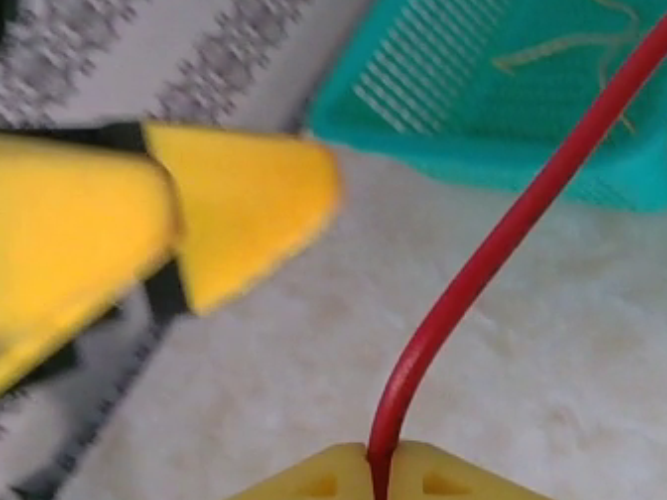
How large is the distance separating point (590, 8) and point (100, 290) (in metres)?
0.532

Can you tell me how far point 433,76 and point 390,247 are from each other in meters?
0.135

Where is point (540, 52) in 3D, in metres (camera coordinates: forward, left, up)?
(0.578, -0.158, 0.150)

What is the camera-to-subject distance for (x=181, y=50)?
0.720 metres

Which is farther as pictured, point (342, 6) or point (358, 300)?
point (342, 6)

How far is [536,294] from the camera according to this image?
0.481 m

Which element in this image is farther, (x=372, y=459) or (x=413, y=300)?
(x=413, y=300)

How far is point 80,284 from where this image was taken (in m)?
0.132

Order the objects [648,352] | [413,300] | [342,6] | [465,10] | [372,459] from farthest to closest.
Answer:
[342,6] > [465,10] > [413,300] > [648,352] > [372,459]

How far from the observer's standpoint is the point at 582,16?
57.3cm

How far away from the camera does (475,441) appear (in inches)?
17.92

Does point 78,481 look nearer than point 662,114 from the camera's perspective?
No

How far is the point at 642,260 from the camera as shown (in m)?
0.448

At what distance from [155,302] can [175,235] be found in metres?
0.101

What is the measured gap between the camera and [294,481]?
0.083 meters

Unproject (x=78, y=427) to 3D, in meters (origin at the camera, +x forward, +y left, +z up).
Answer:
(0.745, 0.235, -0.163)

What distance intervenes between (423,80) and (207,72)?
25.1 cm

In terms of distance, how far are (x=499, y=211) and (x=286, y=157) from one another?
0.347 meters

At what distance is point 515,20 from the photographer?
61.3 cm

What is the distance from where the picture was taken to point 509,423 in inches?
17.65

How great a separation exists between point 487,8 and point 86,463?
0.497 m

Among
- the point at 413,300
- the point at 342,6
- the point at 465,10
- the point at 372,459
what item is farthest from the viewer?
the point at 342,6

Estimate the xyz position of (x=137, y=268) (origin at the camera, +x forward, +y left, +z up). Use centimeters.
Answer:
(13.6, 3.3, -0.3)
